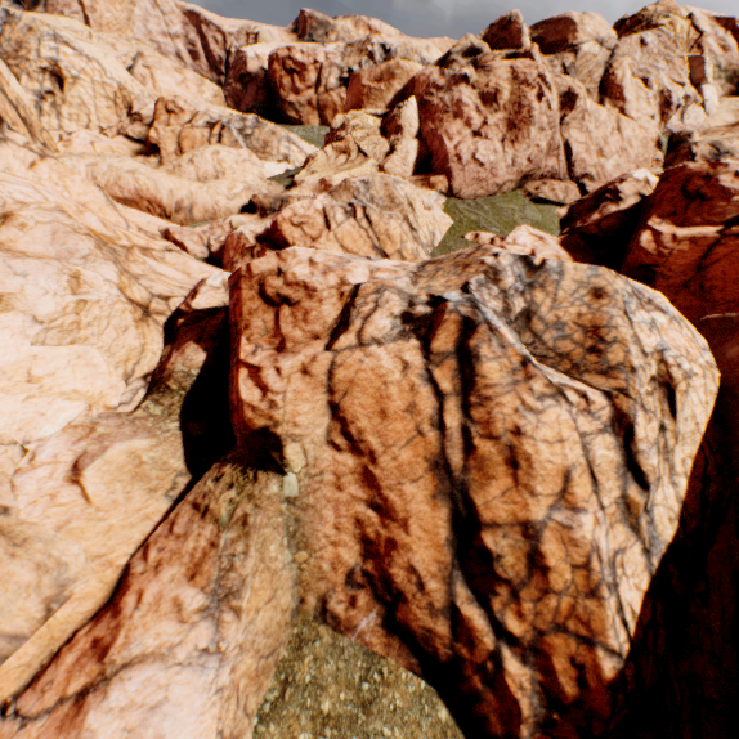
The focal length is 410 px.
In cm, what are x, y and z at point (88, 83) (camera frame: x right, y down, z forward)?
(-2844, -2901, 4127)

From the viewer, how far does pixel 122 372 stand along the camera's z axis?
418 inches

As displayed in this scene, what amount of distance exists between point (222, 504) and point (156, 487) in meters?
1.95

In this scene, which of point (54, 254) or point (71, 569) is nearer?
point (71, 569)

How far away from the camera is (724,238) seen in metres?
12.6

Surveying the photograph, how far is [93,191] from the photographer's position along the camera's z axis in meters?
15.4

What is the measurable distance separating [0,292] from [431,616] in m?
11.6

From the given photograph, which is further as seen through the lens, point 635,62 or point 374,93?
point 635,62

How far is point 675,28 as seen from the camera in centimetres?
2866

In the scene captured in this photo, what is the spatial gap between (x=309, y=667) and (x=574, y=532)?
5.36 meters

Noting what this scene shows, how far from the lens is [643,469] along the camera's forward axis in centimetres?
780

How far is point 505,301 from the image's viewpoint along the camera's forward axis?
29.2 feet

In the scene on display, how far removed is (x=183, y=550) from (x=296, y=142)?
37.4 m

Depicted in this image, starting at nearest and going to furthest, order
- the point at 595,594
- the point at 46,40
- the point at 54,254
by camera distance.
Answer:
1. the point at 595,594
2. the point at 54,254
3. the point at 46,40

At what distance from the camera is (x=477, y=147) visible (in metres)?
18.3

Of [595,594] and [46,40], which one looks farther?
[46,40]

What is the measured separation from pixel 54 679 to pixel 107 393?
567cm

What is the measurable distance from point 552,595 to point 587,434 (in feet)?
9.50

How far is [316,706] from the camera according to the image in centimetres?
726

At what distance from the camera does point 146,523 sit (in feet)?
28.0

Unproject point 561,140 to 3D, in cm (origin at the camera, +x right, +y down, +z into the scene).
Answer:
(928, -1103, 1952)

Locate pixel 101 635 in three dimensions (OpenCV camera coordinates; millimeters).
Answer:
(-4432, 4382, 6950)

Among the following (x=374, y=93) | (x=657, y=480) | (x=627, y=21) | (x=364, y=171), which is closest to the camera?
(x=657, y=480)
